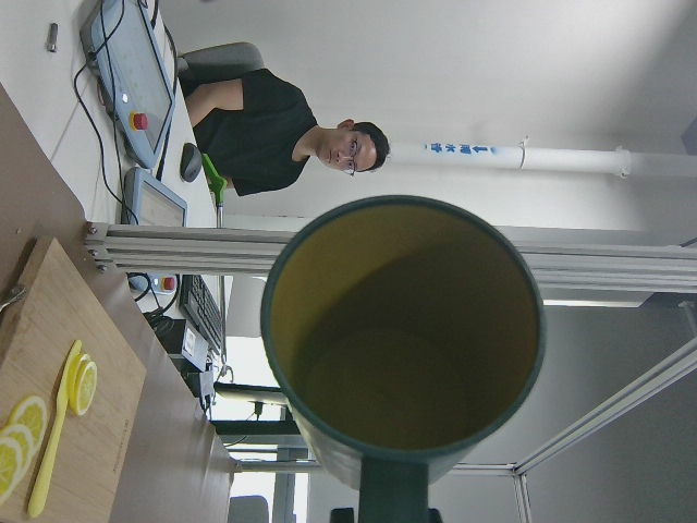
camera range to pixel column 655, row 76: 268.5 centimetres
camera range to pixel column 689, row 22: 242.6 centimetres
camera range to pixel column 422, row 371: 19.8 centimetres
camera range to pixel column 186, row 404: 104.9 centimetres
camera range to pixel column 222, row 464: 142.5 centimetres
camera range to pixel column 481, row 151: 266.0 centimetres
